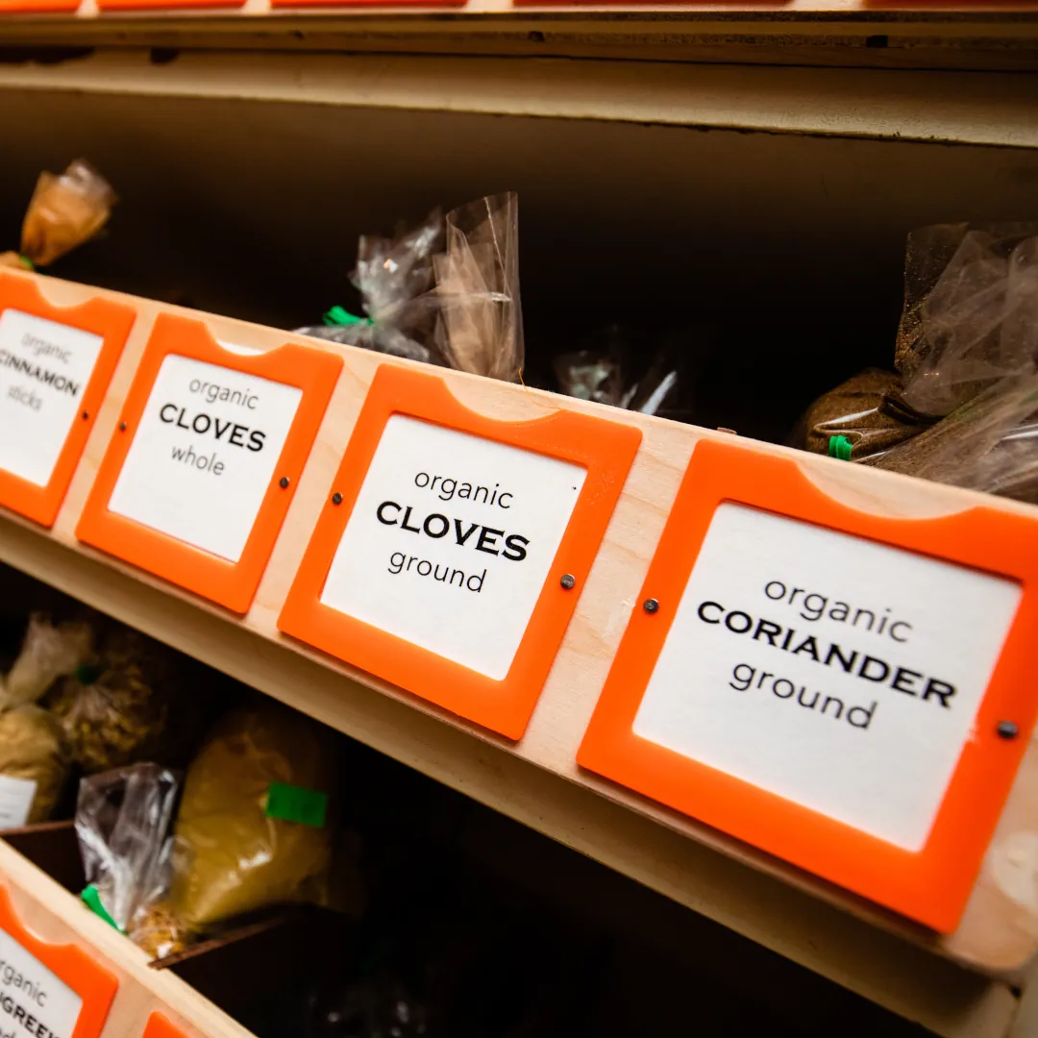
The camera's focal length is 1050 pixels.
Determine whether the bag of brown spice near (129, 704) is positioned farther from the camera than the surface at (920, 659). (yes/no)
yes
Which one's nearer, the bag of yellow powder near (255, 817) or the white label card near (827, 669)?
The closer one is the white label card.
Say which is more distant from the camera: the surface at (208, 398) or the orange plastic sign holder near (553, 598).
That would be the surface at (208, 398).
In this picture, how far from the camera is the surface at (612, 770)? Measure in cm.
29.1 cm or so.
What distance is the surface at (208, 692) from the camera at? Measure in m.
It's about 0.514 m away.
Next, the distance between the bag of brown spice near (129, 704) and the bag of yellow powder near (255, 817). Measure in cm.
It's about 9.2 cm.
